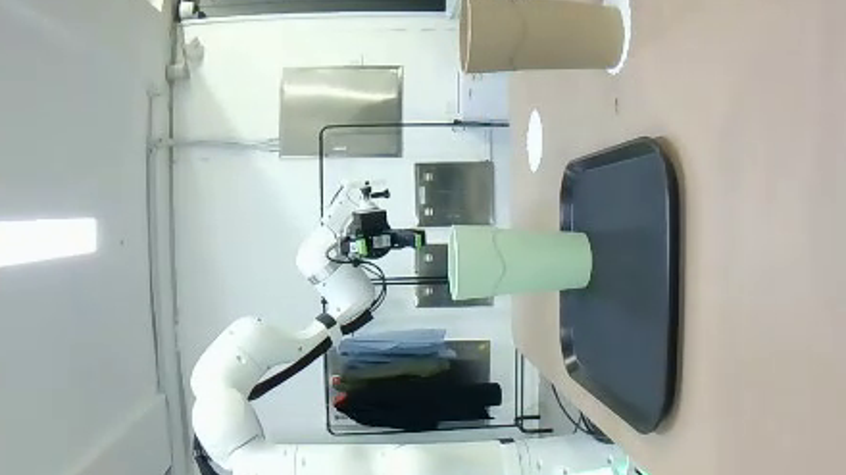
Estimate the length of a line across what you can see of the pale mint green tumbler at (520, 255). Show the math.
Real size ~ 6.9 cm
Edges: (520, 231), (520, 293)
Size in pixels = 293 - 231 = 62 px
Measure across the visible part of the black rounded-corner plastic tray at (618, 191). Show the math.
Real size ~ 26.5 cm
Edges: (620, 145), (620, 416)
Size in pixels = 416 - 145 = 271 px
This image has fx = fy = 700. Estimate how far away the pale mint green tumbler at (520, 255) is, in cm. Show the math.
Distance = focal length * real size / size in pixels = 700 * 6.9 / 62 = 77.9 cm
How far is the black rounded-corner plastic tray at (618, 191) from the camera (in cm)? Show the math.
Distance = focal length * real size / size in pixels = 700 * 26.5 / 271 = 68.5 cm
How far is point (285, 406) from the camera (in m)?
4.418
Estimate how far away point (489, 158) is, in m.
4.446
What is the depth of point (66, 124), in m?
2.750
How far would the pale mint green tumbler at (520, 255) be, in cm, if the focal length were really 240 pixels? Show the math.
Distance = focal length * real size / size in pixels = 240 * 6.9 / 62 = 26.7 cm
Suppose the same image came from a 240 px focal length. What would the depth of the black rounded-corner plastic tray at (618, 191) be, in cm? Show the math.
Distance = focal length * real size / size in pixels = 240 * 26.5 / 271 = 23.5 cm
